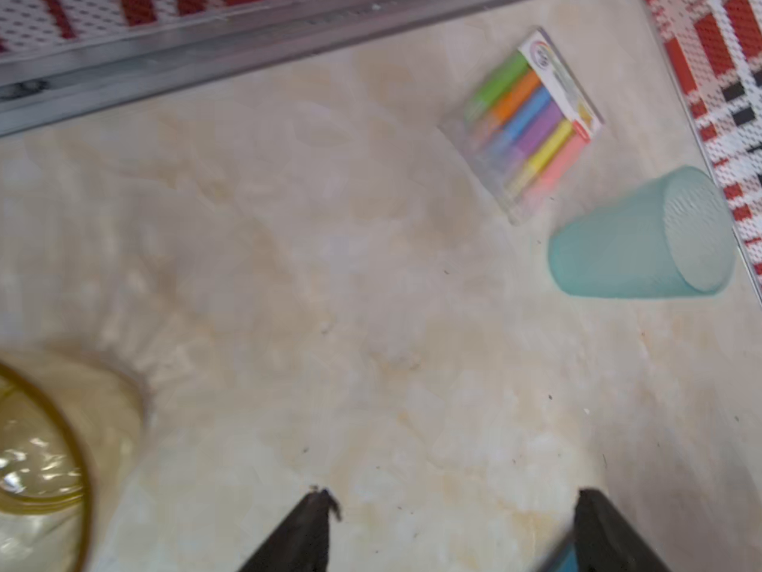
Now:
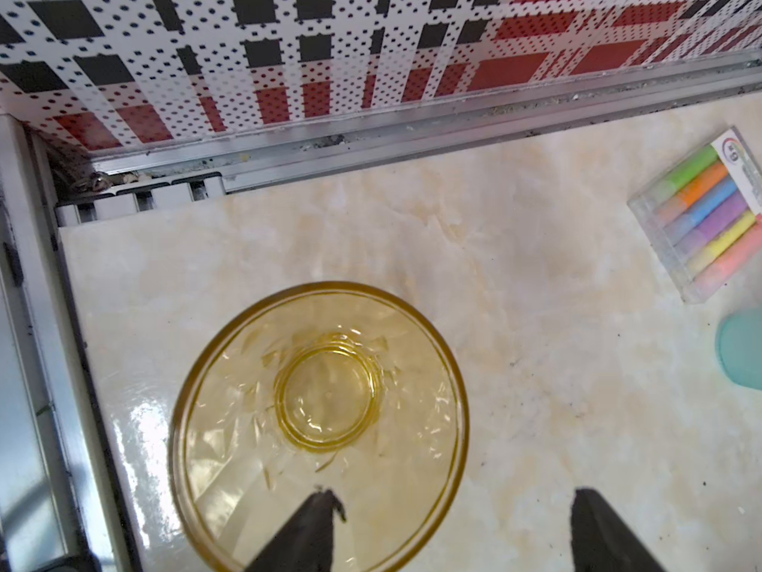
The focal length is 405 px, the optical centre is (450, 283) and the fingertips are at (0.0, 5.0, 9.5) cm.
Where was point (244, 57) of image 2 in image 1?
out of view
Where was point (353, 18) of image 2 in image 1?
out of view
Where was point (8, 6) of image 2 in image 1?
out of view
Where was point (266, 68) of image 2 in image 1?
out of view
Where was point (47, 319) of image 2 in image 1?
out of view
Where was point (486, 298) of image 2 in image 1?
[277, 263]
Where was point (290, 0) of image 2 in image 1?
out of view
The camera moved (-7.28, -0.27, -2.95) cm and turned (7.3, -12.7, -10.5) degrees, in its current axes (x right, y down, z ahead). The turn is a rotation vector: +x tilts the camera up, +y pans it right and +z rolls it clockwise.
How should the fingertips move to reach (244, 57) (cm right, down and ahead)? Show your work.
Same point in image 1: out of view, so can't triangulate
Depth ≈ 23.7 cm
Right of the camera ≈ -12.1 cm
Down from the camera ≈ -12.4 cm
From the fingertips = (right, down, depth) − fingertips = (-12.1, -12.4, 23.7) − (0.0, 5.0, 9.5) = (-12.1, -17.4, 14.2) cm
Between the fingers? no
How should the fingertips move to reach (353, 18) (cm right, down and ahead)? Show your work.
Same point in image 1: out of view, so can't triangulate
Depth ≈ 23.8 cm
Right of the camera ≈ -5.7 cm
Down from the camera ≈ -14.6 cm
From the fingertips = (right, down, depth) − fingertips = (-5.7, -14.6, 23.8) − (0.0, 5.0, 9.5) = (-5.7, -19.6, 14.3) cm
Between the fingers? no
